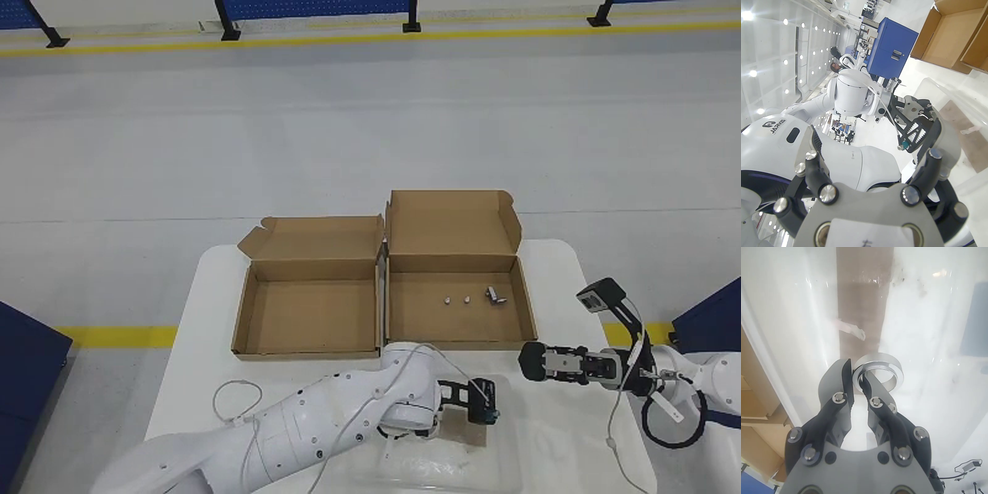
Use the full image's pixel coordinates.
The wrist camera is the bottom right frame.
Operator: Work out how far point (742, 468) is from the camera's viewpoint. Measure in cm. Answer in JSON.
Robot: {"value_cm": 258}
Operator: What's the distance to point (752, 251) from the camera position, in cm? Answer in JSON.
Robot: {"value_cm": 13}
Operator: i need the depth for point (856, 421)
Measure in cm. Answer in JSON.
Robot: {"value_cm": 28}
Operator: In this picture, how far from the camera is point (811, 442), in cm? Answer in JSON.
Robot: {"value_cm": 6}
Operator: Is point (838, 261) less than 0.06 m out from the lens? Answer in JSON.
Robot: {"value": false}
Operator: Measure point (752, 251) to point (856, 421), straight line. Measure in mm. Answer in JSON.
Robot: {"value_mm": 328}
